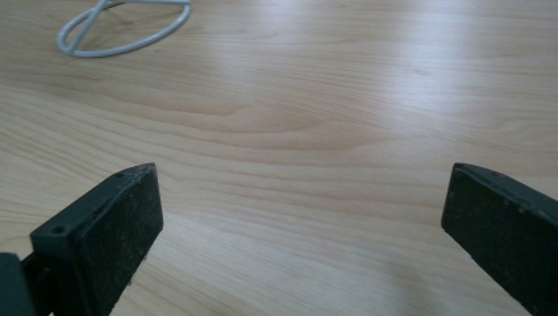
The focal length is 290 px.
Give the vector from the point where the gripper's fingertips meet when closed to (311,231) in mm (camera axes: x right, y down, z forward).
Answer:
(6, 25, 18)

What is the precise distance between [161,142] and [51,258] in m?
0.130

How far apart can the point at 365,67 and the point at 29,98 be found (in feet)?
0.864

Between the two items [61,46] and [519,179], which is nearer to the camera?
[519,179]

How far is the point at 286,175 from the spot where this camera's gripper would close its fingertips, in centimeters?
3.9

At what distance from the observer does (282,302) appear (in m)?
0.112

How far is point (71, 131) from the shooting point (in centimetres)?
19.5

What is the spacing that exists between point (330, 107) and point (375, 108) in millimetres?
27

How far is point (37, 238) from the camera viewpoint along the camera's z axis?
2.08 inches

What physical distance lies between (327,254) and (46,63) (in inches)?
11.93

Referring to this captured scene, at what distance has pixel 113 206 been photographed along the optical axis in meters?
0.066

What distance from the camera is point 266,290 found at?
116 mm

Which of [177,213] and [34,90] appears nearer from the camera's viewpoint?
[177,213]

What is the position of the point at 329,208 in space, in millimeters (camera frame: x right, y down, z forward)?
(25, 24, 136)

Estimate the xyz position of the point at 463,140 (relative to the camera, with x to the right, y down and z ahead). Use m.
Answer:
(0.101, -0.010, 0.153)

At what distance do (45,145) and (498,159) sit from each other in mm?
270

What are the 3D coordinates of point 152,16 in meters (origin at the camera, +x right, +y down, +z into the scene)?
(-0.134, -0.152, 0.303)

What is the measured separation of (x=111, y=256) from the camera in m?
0.065

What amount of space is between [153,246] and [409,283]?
112mm

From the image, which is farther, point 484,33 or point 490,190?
point 484,33

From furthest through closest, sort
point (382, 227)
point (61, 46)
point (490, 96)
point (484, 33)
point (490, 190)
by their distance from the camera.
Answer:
point (61, 46), point (484, 33), point (490, 96), point (382, 227), point (490, 190)

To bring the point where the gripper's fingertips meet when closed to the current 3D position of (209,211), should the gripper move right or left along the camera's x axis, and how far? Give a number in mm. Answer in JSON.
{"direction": "left", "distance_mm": 43}

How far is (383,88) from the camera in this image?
18.7cm

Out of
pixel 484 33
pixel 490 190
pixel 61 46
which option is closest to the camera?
pixel 490 190

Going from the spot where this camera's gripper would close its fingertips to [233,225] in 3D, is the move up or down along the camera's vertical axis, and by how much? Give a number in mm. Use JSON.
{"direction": "down", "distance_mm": 24}

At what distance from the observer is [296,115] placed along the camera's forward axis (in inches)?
7.09

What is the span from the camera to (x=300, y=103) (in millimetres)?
186
